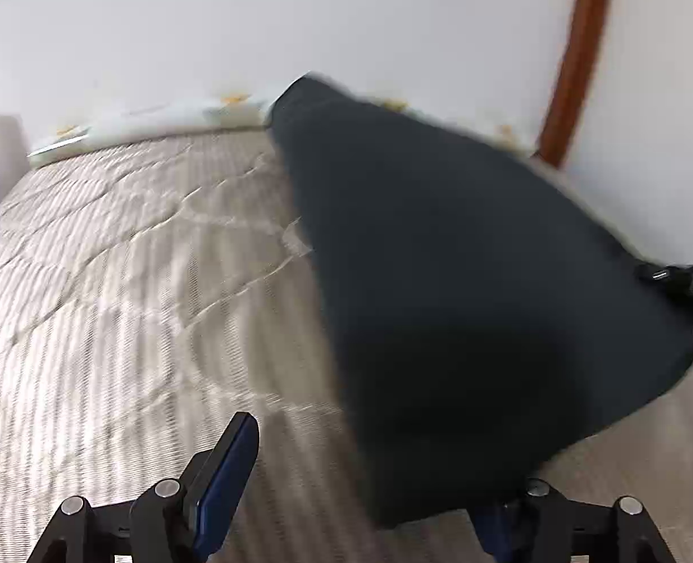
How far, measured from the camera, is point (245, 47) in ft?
1.25

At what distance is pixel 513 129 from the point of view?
1.917 ft

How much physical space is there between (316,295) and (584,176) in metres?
0.75

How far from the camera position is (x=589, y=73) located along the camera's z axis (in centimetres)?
50.6

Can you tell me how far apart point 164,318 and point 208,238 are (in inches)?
3.02

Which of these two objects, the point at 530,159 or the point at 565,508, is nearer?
the point at 565,508

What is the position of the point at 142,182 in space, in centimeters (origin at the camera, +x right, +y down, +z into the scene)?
(-19.4, -10.1, 28.3)

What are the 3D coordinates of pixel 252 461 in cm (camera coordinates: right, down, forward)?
(-3.0, 5.6, 9.7)

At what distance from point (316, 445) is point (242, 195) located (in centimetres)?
21.9

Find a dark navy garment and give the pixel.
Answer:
(448, 287)

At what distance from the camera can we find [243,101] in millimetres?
407

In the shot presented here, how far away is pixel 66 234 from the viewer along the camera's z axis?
0.687 ft

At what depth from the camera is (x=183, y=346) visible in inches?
5.95

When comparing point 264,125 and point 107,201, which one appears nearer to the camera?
point 107,201

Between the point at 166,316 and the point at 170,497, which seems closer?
the point at 170,497

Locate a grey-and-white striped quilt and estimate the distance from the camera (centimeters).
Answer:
(102, 304), 16.2 centimeters

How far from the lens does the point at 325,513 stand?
101 mm

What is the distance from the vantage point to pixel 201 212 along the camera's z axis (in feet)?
0.82

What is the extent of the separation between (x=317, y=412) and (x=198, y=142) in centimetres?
37.1
